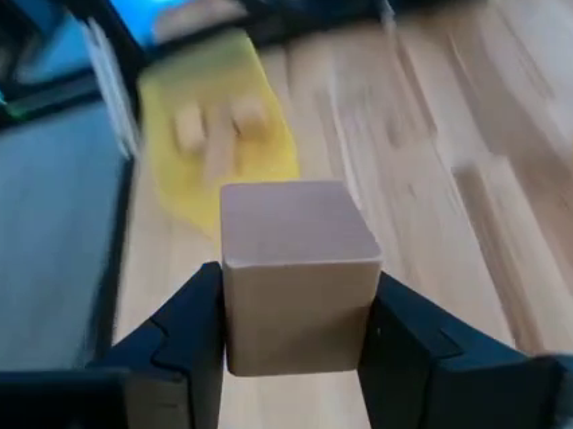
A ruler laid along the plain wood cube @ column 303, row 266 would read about 43 millimetres.
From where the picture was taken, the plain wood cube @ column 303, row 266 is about 81 millimetres away.
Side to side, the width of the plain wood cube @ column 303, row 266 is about 29 millimetres.
